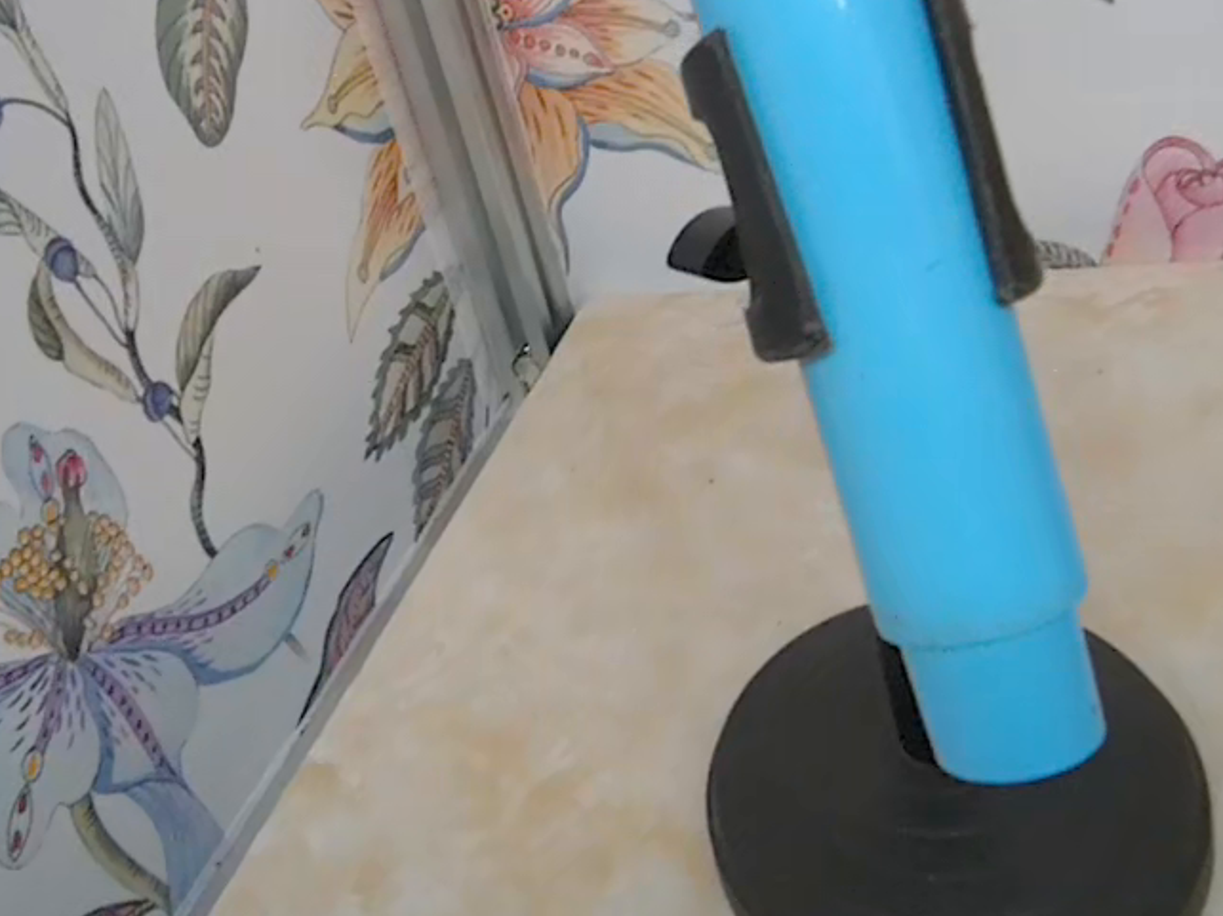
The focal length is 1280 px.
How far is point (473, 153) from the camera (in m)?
0.576
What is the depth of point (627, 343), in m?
0.532
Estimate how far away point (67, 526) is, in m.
0.392
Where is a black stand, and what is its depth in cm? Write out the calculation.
Location: (970, 913)
Edge pixels: (708, 804), (1211, 864)
Size in pixels = sqrt((1211 - 708)**2 + (864 - 804)**2) = 507 px
Physical size ~ 10.4 cm
Distance from the camera = focal length * physical size / size in pixels = 1280 * 10.4 / 507 = 26.3 cm
